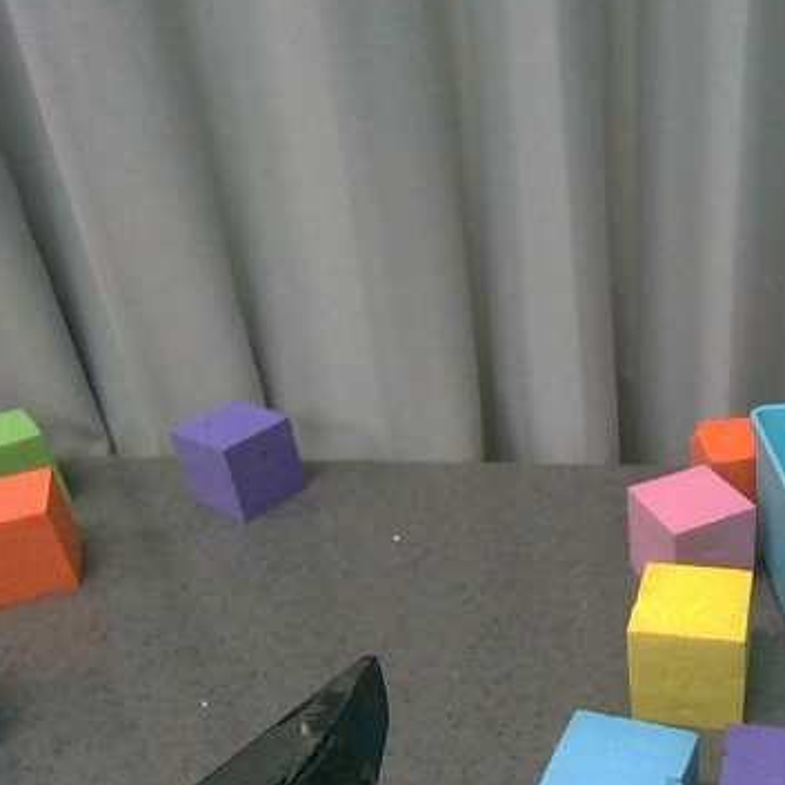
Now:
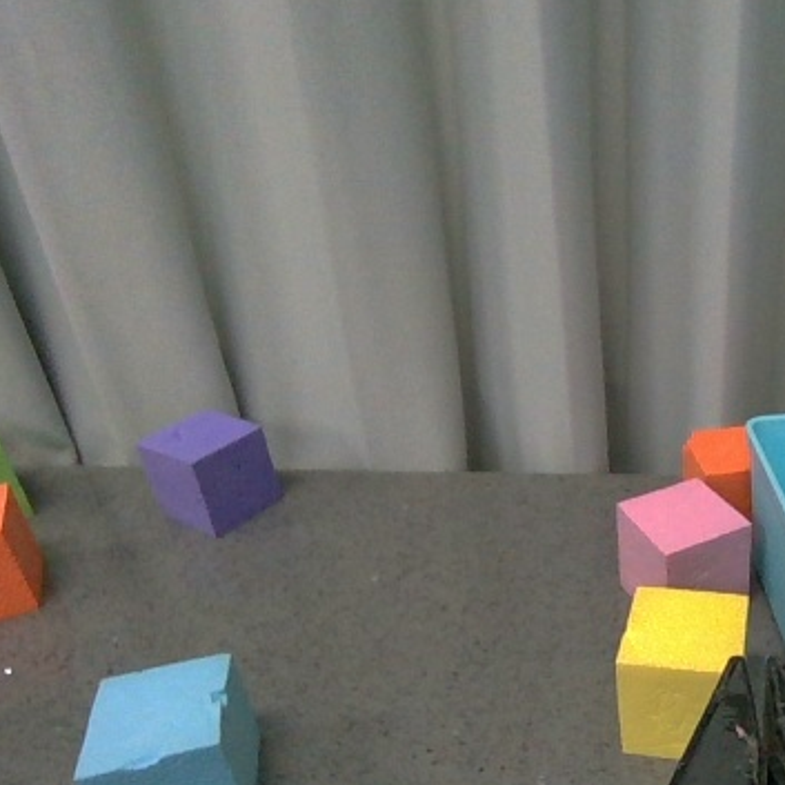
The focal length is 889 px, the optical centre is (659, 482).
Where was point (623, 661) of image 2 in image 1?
[634, 629]
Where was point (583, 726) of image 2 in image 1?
[595, 695]
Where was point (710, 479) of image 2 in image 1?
[717, 465]
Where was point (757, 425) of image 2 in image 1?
[761, 414]
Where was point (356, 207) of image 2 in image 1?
[381, 207]
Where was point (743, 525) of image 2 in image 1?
[748, 508]
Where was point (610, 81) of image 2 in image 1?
[622, 86]
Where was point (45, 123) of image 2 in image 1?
[90, 127]
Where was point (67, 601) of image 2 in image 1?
[105, 579]
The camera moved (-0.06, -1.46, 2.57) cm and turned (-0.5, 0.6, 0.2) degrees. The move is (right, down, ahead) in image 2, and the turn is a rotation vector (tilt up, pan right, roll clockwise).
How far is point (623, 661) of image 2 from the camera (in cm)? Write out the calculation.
Same point in image 1: (634, 629)
Lens distortion: small
Corrected for the turn = (634, 629) rotated by (0.5, -0.6, -0.2) degrees = (625, 621)
Parallax in y = 621 - 661 = -40 px
Pixels from centre = 621 - 482 = 139 px
Depth = (focal length * move down - pixels from centre * move ahead) / parallax = (889 * (-1.46) - 139 * 2.57) / (-40) = (-1297.94 - 357.23) / (-40) = -1655.17 / (-40) = 41.4 cm
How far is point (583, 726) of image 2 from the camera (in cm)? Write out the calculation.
Same point in image 1: (595, 695)
Lens distortion: small
Corrected for the turn = (595, 695) rotated by (0.5, -0.6, -0.2) degrees = (587, 687)
Parallax in y = 687 - 726 = -39 px
Pixels from centre = 687 - 482 = 205 px
Depth = (focal length * move down - pixels from centre * move ahead) / parallax = (889 * (-1.46) - 205 * 2.57) / (-39) = (-1297.94 - 526.85) / (-39) = -1824.79 / (-39) = 46.8 cm
